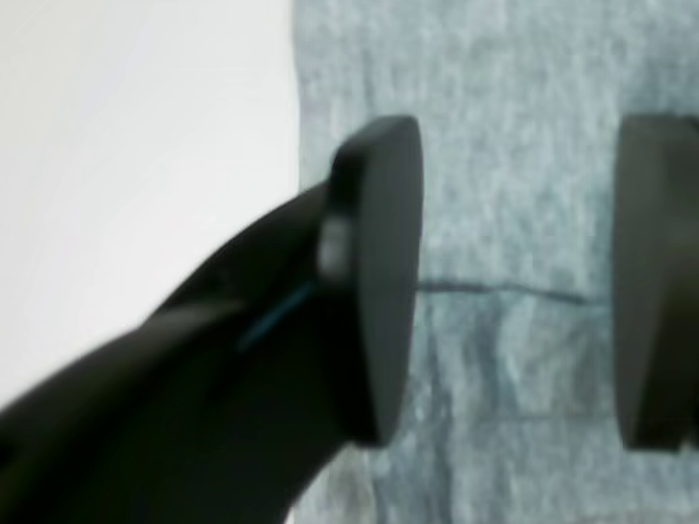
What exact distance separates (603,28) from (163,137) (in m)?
0.119

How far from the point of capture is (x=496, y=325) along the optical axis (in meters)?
0.184

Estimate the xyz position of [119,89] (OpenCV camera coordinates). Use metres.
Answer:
(-0.058, -0.046, 0.221)

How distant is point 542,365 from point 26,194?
142 millimetres

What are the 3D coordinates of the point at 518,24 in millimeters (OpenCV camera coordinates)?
(40, -57, 179)

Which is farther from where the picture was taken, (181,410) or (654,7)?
(654,7)

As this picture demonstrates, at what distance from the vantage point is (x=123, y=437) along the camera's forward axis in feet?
0.228

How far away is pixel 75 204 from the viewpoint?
224 millimetres

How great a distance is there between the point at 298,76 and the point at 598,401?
113 mm

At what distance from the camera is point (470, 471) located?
0.187 m

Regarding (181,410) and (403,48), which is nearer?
(181,410)

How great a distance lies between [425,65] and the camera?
0.615 feet

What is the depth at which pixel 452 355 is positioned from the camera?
0.612 ft

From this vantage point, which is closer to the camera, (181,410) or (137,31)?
(181,410)

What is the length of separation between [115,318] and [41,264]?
0.078ft

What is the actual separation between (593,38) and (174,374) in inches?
5.46

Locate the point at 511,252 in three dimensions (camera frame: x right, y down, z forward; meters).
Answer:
(0.039, -0.002, 0.183)

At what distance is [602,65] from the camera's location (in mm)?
175

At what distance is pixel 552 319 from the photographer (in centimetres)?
17.9

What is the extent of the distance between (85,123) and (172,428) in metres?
0.166

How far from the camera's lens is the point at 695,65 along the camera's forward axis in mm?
169
